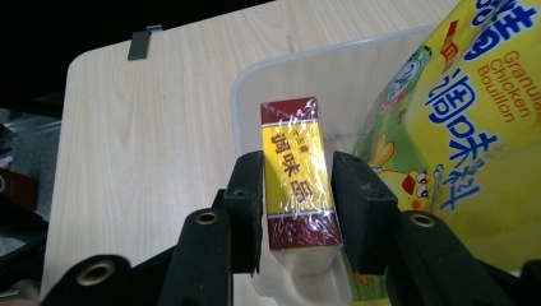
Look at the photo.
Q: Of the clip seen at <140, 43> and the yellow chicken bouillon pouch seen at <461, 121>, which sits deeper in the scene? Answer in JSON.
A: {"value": "clip"}
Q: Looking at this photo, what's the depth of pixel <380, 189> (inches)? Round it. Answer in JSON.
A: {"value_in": 3}
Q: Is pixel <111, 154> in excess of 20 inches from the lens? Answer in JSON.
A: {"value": false}
